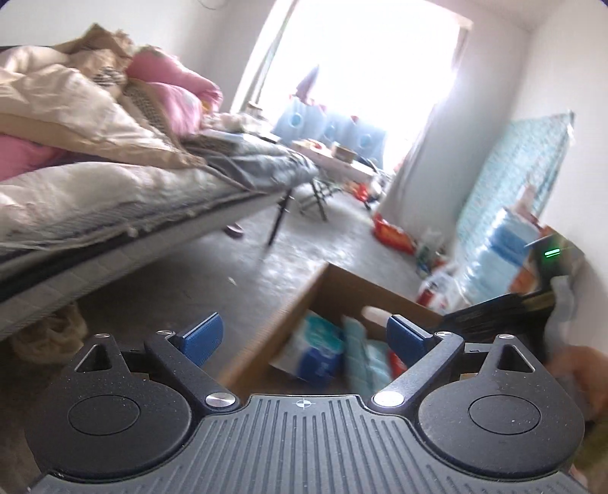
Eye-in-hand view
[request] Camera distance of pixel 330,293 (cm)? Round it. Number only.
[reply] 49
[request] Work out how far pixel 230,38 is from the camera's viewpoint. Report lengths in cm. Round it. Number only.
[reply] 234
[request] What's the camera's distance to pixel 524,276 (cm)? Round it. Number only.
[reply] 70
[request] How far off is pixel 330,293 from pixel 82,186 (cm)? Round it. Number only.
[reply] 46
